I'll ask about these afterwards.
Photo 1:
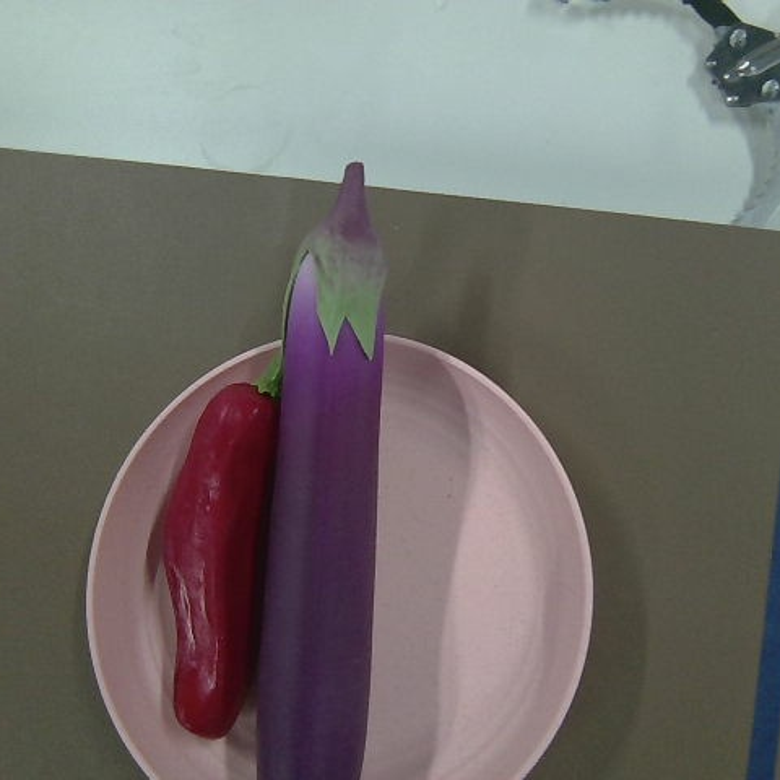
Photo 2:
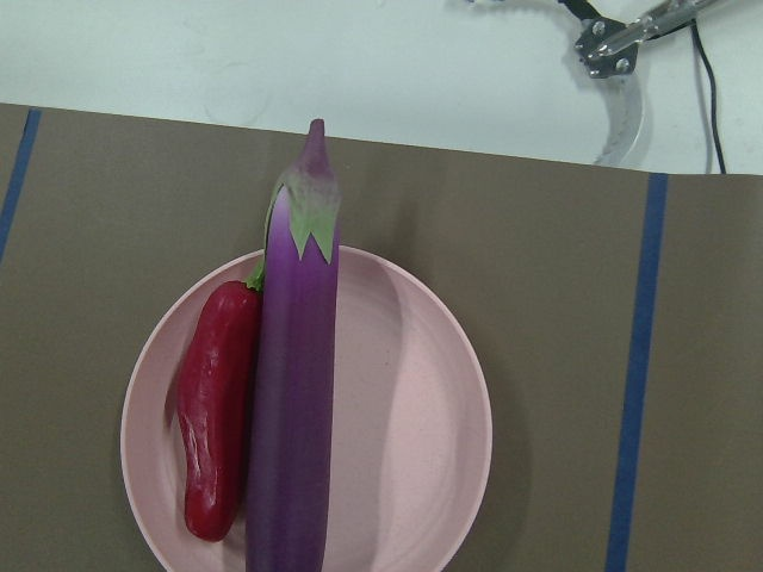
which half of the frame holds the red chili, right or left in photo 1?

Left

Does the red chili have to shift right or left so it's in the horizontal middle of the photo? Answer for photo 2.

Right

